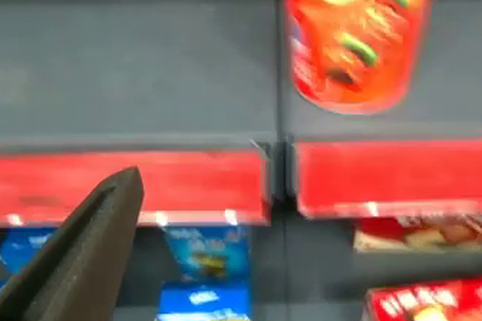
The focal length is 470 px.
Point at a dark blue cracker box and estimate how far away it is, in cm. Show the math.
Pixel: (210, 248)
Edge pixels: (173, 254), (249, 251)
Apparent span = sqrt((249 - 173)^2 + (254 - 251)^2) = 76 px
True span: about 9.7 cm
Distance from the camera = focal length * true span / apparent span = 470 * 9.7 / 76 = 60.0 cm
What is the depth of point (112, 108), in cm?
27.4
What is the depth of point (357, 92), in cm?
25.7
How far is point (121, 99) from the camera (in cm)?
27.8
